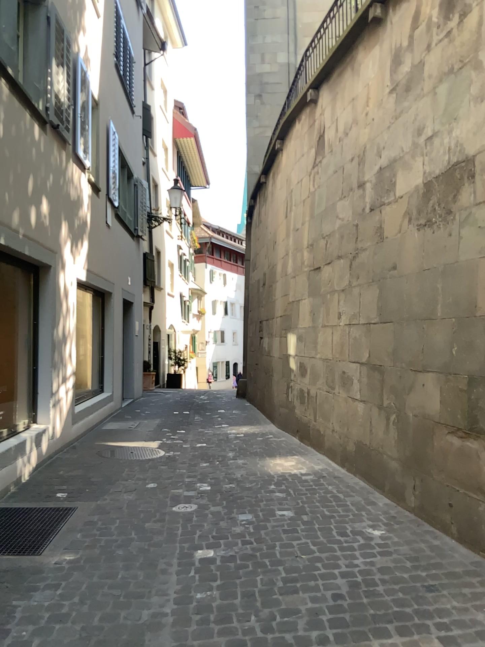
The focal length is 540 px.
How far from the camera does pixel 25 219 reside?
4.86 metres

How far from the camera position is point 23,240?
15.6 ft

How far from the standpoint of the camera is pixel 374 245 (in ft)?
15.3

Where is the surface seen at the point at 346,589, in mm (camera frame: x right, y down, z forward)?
(513, 1336, 2691)

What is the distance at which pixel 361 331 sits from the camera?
486 cm

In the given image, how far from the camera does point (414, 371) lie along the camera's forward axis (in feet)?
12.7

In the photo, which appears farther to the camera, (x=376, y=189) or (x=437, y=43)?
(x=376, y=189)

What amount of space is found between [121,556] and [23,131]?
3.73 metres

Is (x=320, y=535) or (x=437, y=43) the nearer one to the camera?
(x=320, y=535)

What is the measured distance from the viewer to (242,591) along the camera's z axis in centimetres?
271

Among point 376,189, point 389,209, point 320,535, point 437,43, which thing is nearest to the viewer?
point 320,535

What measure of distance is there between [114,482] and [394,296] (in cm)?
286

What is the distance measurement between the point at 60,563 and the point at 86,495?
1.27 meters

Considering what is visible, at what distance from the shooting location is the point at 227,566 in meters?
3.01

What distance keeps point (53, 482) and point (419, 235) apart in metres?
3.66

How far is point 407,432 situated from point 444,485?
586 millimetres

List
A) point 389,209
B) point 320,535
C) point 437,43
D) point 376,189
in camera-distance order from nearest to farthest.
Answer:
point 320,535
point 437,43
point 389,209
point 376,189

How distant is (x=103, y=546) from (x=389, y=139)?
372 centimetres

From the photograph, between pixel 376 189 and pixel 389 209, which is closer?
pixel 389 209

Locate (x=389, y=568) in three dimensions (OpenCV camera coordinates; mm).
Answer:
(783, 1330, 2898)

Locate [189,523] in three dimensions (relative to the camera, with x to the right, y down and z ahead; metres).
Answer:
(-0.37, 1.38, 3.69)

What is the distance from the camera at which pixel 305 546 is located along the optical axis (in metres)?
3.24

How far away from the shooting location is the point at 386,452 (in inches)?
167
